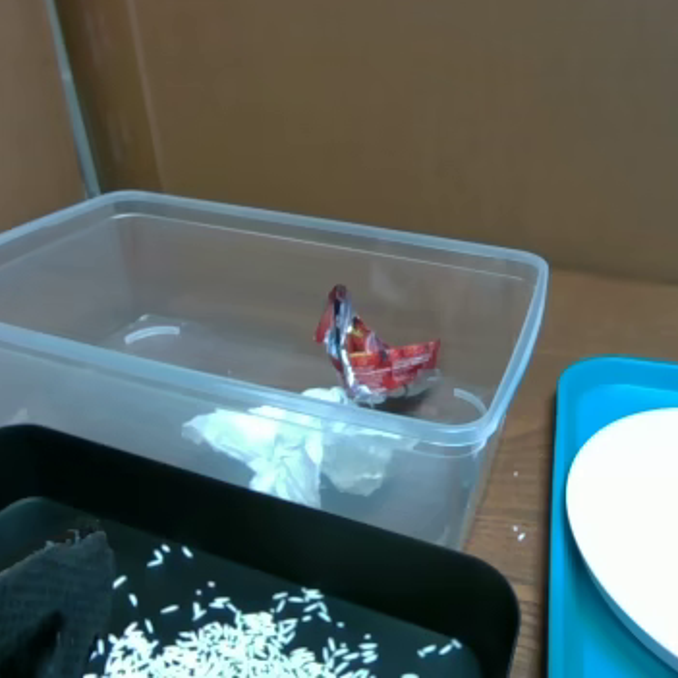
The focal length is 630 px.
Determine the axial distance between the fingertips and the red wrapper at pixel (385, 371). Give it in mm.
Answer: 227mm
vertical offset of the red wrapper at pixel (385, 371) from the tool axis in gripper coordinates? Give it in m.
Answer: down: 0.098m
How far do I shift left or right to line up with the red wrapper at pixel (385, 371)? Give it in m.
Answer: left: 0.016m
